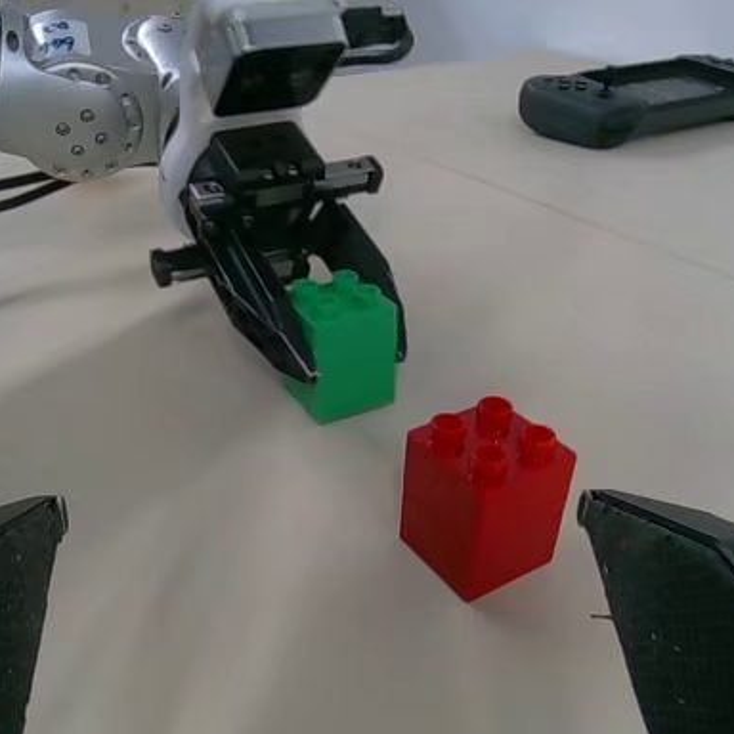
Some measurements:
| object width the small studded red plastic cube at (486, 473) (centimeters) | 5.1 |
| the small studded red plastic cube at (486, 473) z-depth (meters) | 0.178 |
